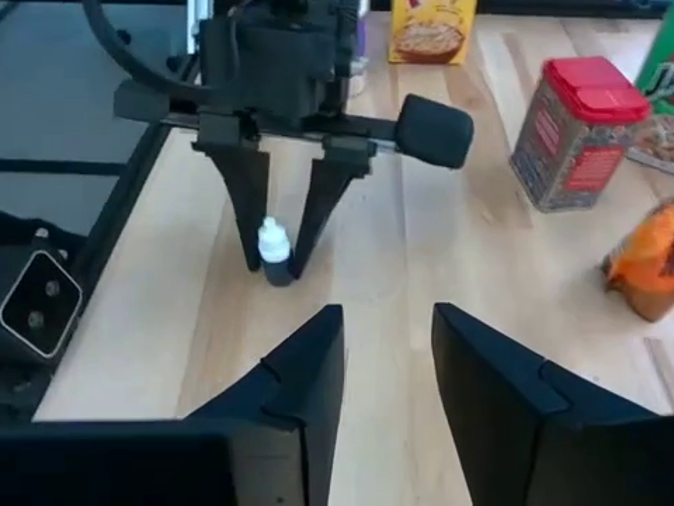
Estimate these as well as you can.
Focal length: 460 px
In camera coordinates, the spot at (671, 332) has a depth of twenty-five centimetres.
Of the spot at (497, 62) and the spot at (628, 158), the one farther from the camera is the spot at (497, 62).
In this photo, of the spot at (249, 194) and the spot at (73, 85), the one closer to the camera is the spot at (249, 194).
